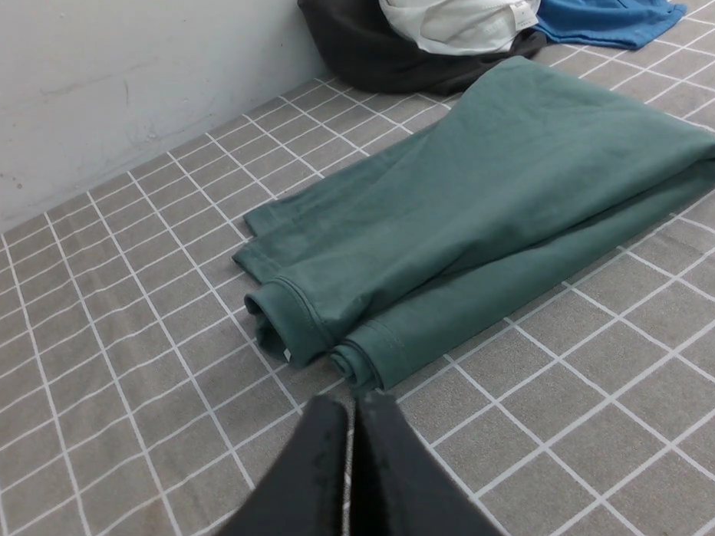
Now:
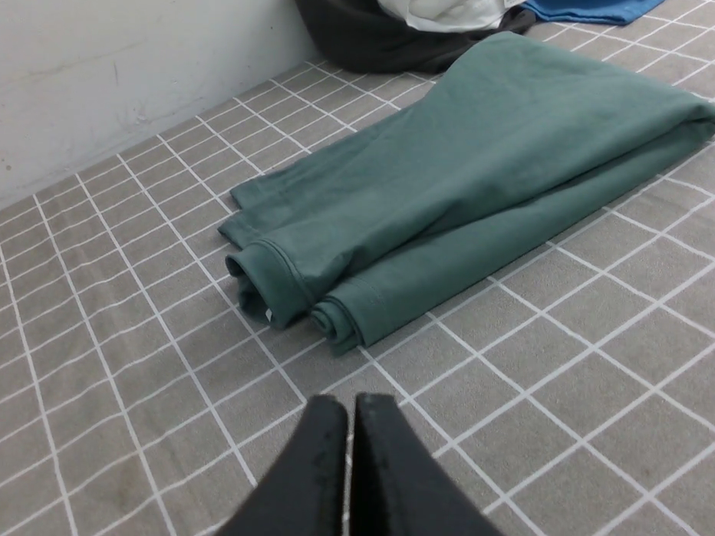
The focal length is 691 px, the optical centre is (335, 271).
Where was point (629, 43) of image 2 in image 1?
[640, 69]
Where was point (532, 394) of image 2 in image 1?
[551, 447]
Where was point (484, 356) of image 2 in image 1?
[502, 404]
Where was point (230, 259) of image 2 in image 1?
[248, 298]
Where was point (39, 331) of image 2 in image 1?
[56, 361]
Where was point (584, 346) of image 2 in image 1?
[602, 397]
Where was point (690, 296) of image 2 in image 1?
[705, 346]
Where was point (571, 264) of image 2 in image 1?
[587, 307]
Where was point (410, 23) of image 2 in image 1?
[421, 45]
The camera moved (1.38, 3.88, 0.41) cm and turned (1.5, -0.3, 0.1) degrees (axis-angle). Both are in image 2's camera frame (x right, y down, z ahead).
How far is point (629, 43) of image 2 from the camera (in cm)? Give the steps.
Same point in image 1: (640, 69)
Lens distortion: small
Corrected for the turn = (640, 69) rotated by (-1.5, 0.3, -0.1) degrees = (642, 88)
Disparity in y = 88 - 43 = 45 px
Pixels from centre = 88 - 271 = -183 px
Depth = (focal length · move down - pixels from centre · move ahead) / disparity = (691 · 3.88 - (-183) · 0.41) / 45 = (2681.08 - (-75.03)) / 45 = 2756.11 / 45 = 61.2 cm
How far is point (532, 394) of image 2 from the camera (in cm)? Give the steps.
Same point in image 1: (551, 447)
Lens distortion: small
Corrected for the turn = (551, 447) rotated by (-1.5, 0.3, -0.1) degrees = (557, 466)
Disparity in y = 466 - 394 = 72 px
Pixels from centre = 466 - 271 = 195 px
Depth = (focal length · move down - pixels from centre · move ahead) / disparity = (691 · 3.88 - 195 · 0.41) / 72 = (2681.08 - 79.95) / 72 = 2601.13 / 72 = 36.1 cm
